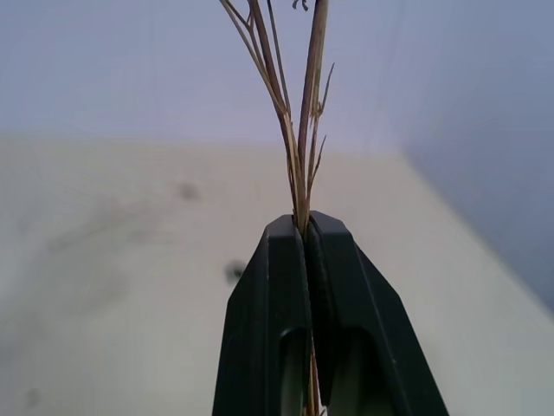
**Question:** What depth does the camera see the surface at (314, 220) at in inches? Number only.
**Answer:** 3.4

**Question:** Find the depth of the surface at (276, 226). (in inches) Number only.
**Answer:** 3.3

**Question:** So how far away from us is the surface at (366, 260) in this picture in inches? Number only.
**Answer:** 2.8

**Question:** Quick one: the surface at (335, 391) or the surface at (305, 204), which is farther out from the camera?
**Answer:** surface at (305, 204)

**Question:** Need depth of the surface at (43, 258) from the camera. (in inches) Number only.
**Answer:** 14.6

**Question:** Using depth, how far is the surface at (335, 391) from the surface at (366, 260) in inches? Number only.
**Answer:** 1.0

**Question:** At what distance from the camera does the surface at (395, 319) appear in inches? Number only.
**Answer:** 2.4

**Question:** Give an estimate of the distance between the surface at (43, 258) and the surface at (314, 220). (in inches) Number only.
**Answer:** 15.4

